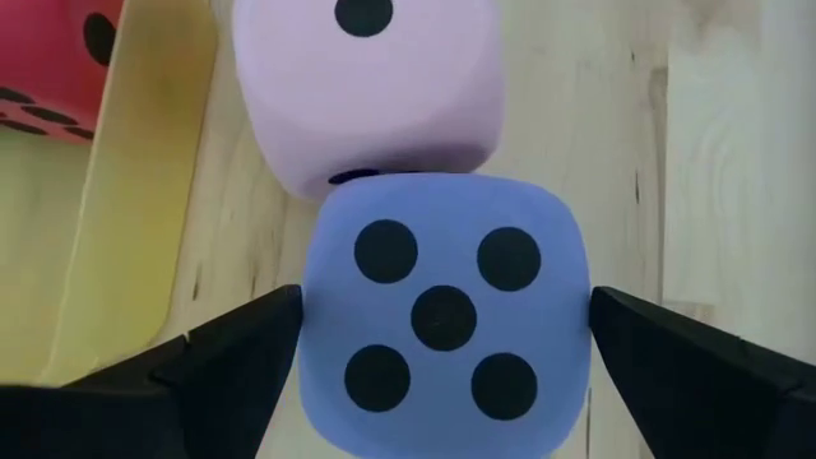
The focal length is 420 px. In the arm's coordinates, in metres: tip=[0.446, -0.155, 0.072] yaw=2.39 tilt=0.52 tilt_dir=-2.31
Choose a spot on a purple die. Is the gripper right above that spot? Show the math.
Purple die: at (445, 320)
Going straight down, the gripper lands at: (450, 300)
Offset right in the picture ≈ -0.001 m
Offset up in the picture ≈ -0.005 m
Picture right, in the arm's axes = (cos(yaw), sin(yaw)) = (cos(2.39), sin(2.39)) = (-0.731, 0.683)
Picture up, in the arm's axes = (-sin(yaw), cos(yaw)) = (-0.683, -0.731)
Move = offset right × picture right + offset up × picture up = -0.001 × (-0.731, 0.683) + (-0.005) × (-0.683, -0.731) = (0.004, 0.003) m
Target = tip + move = (0.446, -0.155) + (0.004, 0.003) = (0.450, -0.152) m
Distance to move = √(0.004² + 0.003²) = 0.005 m
Lined up (within 0.02 m)? 0.005 < 0.02, so yes
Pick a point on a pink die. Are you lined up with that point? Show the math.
Pink die: at (364, 77)
Going straight down, the gripper lands at: (450, 300)
Offset right in the picture ≈ -0.023 m
Offset up in the picture ≈ 0.062 m
Picture right, in the arm's axes = (cos(yaw), sin(yaw)) = (cos(2.39), sin(2.39)) = (-0.731, 0.683)
Picture up, in the arm's axes = (-sin(yaw), cos(yaw)) = (-0.683, -0.731)
Move = offset right × picture right + offset up × picture up = -0.023 × (-0.731, 0.683) + 0.062 × (-0.683, -0.731) = (-0.026, -0.061) m
Target = tip + move = (0.446, -0.155) + (-0.026, -0.061) = (0.420, -0.216) m
Distance to move = √((-0.026)² + (-0.061)²) = 0.066 m
Lined up (within 0.02 m)? 0.066 ≥ 0.02, so no
